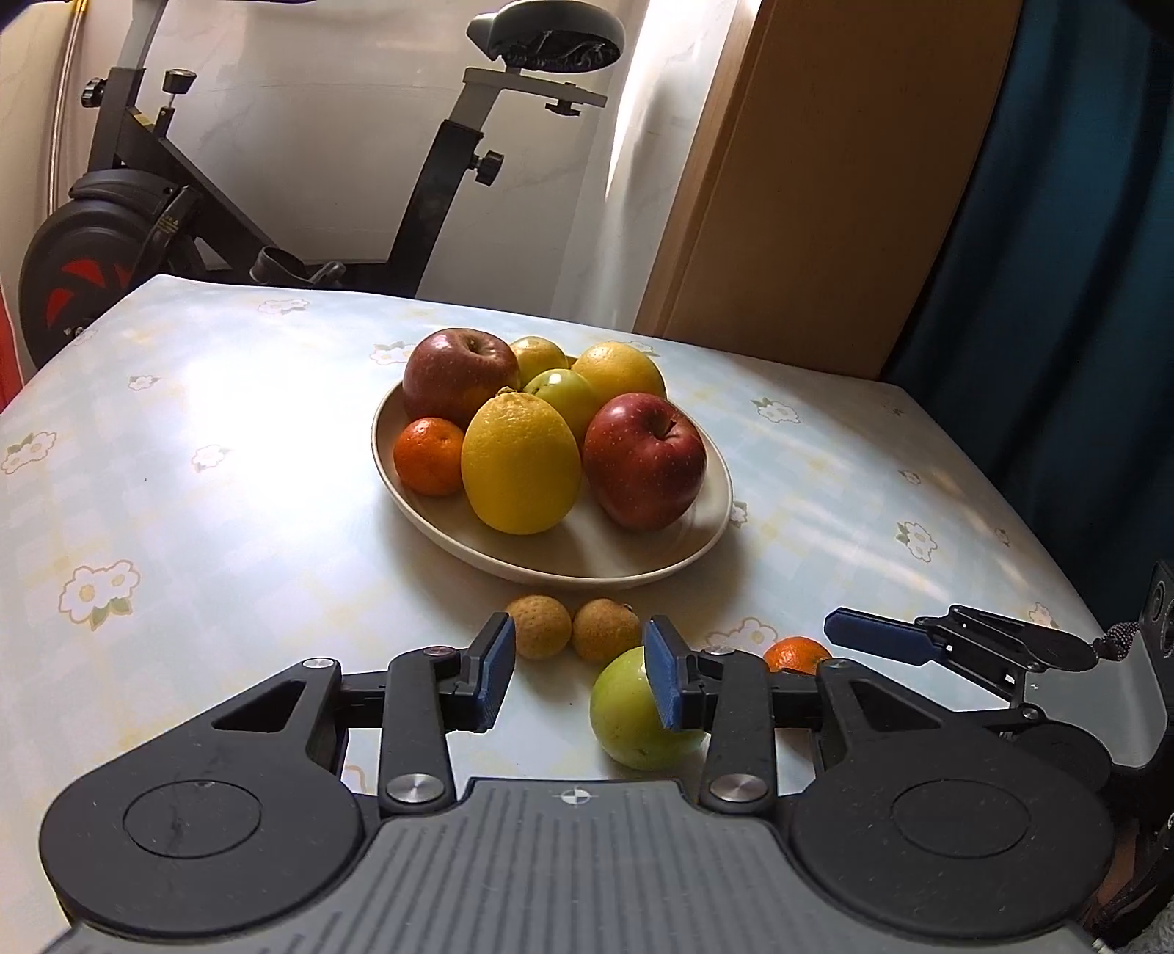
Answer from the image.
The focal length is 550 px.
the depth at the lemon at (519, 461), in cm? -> 22.9 centimeters or so.
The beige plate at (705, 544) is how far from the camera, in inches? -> Its depth is about 10.1 inches.
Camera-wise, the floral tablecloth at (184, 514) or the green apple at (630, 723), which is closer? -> The green apple, I think.
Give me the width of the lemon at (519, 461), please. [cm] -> Around 5.3 centimeters across.
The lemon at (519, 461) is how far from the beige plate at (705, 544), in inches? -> roughly 3.8 inches
